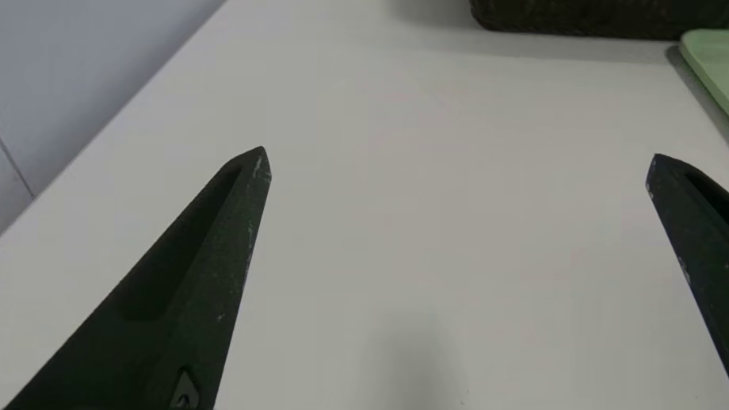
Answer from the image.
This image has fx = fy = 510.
The spot at pixel (135,357) is at a depth of 7 cm.
The estimated depth of the spot at pixel (94,241) from the camera is 27 cm.
The depth of the spot at pixel (634,61) is 40 cm.
The camera sees the spot at pixel (372,35) at a depth of 45 cm.
Given the spot at pixel (173,394) and the spot at pixel (261,243), the farther one from the lens is the spot at pixel (261,243).
Looking through the camera, the spot at pixel (133,310) is about 8 cm away.
